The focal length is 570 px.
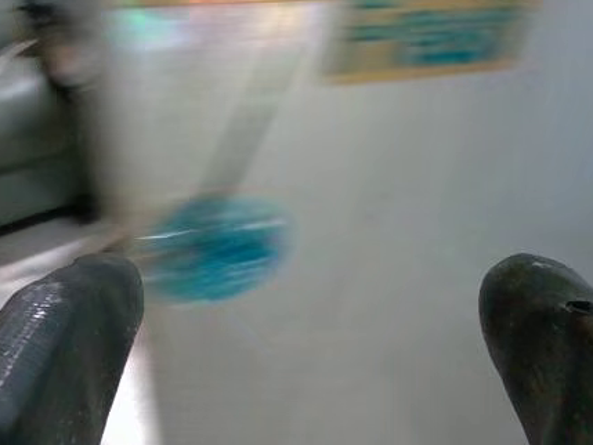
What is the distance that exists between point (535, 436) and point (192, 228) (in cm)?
21.9

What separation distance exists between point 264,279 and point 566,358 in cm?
26.7

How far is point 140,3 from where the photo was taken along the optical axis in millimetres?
244

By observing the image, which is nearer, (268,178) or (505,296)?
(505,296)

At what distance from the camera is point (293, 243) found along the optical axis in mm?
331

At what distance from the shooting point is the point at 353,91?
303 millimetres

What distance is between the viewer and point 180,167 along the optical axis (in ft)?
0.926

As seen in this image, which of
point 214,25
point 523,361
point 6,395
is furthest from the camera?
point 214,25

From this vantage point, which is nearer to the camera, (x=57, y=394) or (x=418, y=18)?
(x=57, y=394)

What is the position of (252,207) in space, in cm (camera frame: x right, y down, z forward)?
(-2.5, -0.8, 30.8)

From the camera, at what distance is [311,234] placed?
33.3 cm

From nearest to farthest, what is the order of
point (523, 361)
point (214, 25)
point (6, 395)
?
point (6, 395), point (523, 361), point (214, 25)

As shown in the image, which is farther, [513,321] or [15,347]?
[513,321]

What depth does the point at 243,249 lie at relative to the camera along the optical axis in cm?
32.0

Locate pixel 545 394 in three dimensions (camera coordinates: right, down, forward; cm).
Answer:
(3.6, 2.5, 8.1)

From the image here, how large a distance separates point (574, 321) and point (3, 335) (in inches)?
2.83

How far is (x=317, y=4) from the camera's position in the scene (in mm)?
272

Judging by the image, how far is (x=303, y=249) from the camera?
33.6 cm

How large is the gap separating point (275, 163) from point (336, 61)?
0.061 m

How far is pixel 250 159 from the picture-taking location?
29.6 cm

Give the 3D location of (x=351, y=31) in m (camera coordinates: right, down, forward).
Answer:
(0.027, -0.096, 0.286)

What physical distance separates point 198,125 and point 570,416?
0.233 metres

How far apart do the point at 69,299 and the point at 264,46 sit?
0.220 meters
